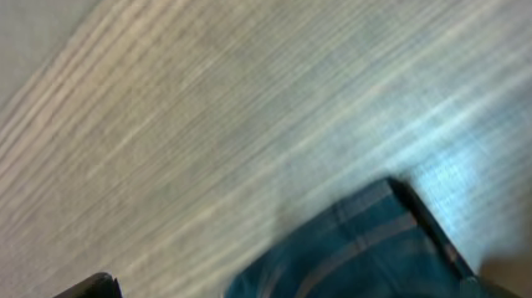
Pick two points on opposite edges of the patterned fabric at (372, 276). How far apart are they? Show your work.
Real size ~ 8.2 cm
Edge pixels: (238, 276), (465, 276)
Size in the image = 465 - 238 = 227 px
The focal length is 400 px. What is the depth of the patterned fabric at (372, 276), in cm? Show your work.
Distance = focal length * real size / size in the image = 400 * 8.2 / 227 = 14.4 cm
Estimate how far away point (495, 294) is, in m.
0.079
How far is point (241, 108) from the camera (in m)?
0.167
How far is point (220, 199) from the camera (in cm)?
16.7
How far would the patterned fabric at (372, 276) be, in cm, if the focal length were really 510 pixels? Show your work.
Distance = focal length * real size / size in the image = 510 * 8.2 / 227 = 18.4 cm
